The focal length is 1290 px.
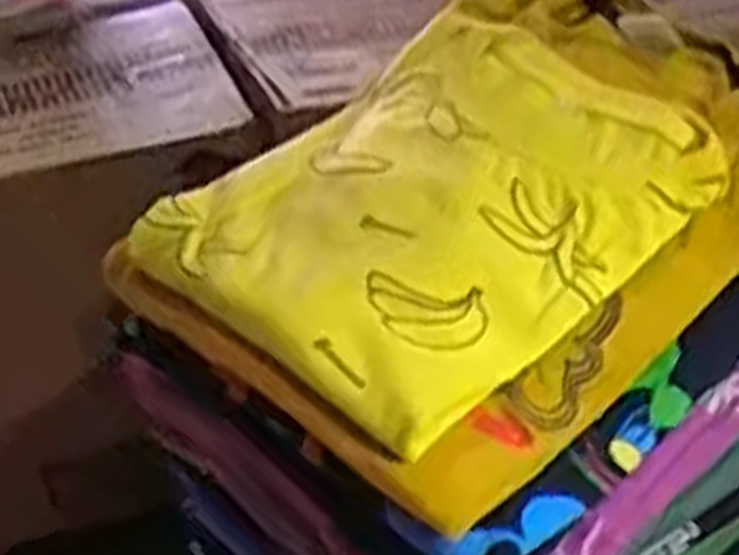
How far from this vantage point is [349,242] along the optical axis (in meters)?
0.55

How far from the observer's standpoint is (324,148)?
0.62 metres

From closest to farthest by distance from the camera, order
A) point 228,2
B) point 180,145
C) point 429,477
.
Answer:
point 429,477, point 180,145, point 228,2

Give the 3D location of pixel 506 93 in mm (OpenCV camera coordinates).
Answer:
(66, -88, 618)

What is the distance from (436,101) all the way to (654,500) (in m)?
0.21

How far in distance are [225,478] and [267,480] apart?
0.03 metres

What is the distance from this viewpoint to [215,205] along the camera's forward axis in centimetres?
58.7

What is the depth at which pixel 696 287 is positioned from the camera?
564 mm

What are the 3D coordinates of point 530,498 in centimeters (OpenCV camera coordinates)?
(6.5, 8.9, 51.3)

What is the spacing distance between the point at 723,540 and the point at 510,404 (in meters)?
0.20

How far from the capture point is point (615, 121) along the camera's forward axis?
58.7 cm

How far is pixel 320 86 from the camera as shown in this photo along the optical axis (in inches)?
34.40

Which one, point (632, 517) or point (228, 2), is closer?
point (632, 517)

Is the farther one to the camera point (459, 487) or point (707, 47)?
point (707, 47)

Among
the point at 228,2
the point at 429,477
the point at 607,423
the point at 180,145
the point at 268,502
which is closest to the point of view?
the point at 429,477

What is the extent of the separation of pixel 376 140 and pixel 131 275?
0.13m

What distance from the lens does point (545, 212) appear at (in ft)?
1.85

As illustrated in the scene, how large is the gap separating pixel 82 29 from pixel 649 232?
1.747 feet

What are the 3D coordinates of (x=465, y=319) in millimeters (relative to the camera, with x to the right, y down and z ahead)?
(39, 17, 530)

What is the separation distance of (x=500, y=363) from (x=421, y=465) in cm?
6.2

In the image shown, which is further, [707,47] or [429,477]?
[707,47]

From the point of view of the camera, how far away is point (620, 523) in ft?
1.82

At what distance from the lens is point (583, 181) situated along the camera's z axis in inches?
22.43
